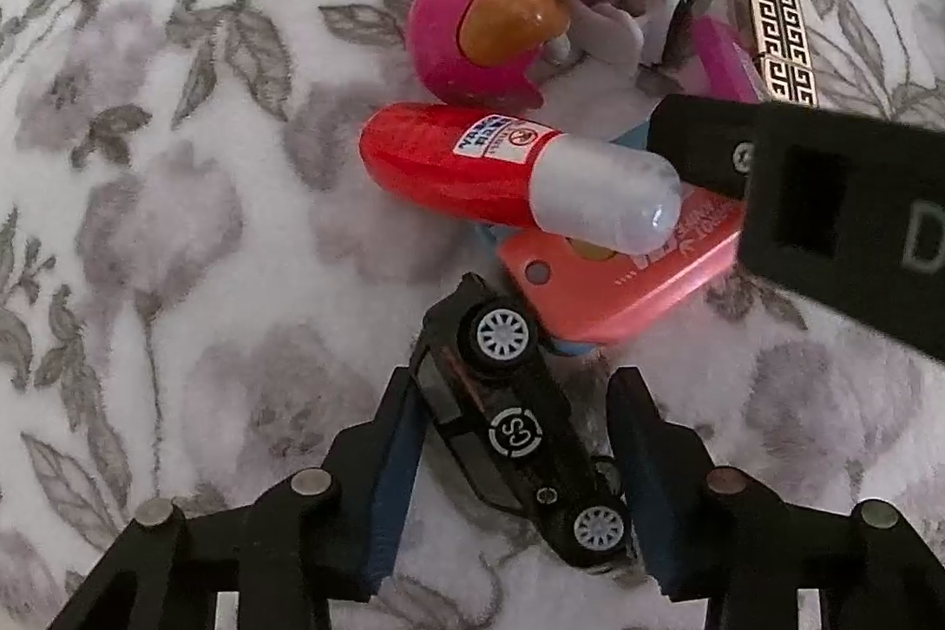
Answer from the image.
Prompt: How wide must the gripper open to fit around the white cap at (607,195)?
Response: 2 centimetres

Prompt: what length is the white cap at (607,195)
A: 6 centimetres
B: 13 centimetres
C: 3 centimetres
D: 1 centimetre
Response: C

Prompt: What's the distance from my viewpoint to the white cap at (607,195)?
A: 5 centimetres
B: 9 centimetres
Response: B

Prompt: What's the z-distance of the black toy car at (496,403) from the camera?
A: 6 centimetres
B: 35 centimetres
C: 10 centimetres
D: 19 centimetres
Response: C

